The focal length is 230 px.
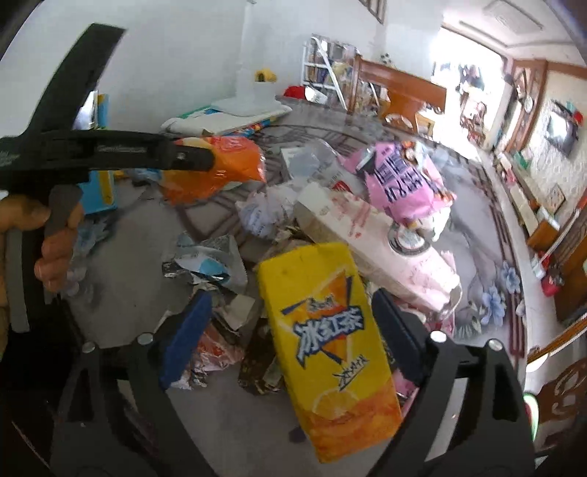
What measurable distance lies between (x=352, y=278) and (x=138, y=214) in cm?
31.2

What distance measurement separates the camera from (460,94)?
467 millimetres

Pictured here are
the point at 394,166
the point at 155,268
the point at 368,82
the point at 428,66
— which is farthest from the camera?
the point at 428,66

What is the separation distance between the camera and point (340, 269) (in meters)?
0.129

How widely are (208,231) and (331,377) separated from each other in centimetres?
22.5

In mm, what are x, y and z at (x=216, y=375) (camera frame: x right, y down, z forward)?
(-64, 124, 156)

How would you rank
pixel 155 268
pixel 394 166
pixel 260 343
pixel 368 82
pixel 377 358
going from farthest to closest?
1. pixel 368 82
2. pixel 155 268
3. pixel 394 166
4. pixel 260 343
5. pixel 377 358

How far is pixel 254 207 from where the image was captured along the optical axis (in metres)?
0.231

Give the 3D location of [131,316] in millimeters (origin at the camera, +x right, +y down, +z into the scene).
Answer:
(-168, 90, 180)

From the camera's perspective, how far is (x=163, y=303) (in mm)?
197

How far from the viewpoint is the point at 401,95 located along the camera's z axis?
0.595m

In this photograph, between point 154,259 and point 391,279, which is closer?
point 391,279

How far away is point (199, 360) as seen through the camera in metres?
0.145

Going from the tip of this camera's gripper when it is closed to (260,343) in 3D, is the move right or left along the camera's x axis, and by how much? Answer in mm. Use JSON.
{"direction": "left", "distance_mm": 22}

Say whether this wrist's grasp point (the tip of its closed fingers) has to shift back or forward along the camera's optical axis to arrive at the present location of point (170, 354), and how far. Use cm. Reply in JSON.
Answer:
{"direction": "back", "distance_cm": 6.6}

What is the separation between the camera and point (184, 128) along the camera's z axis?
0.408m

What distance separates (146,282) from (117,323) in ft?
0.197

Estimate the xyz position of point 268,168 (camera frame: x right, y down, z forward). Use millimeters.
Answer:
(-40, -106, 376)

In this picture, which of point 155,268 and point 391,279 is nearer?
point 391,279

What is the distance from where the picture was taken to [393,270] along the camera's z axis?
5.54 inches

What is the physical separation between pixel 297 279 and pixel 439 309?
0.111 metres

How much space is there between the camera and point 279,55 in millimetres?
788

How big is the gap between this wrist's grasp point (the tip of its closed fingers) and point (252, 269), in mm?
115

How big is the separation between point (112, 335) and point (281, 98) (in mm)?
828

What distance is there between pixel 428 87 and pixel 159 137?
31.11 inches

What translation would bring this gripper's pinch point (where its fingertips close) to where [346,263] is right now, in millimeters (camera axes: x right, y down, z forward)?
(31, -17, 2)

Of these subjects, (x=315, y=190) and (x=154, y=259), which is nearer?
(x=315, y=190)
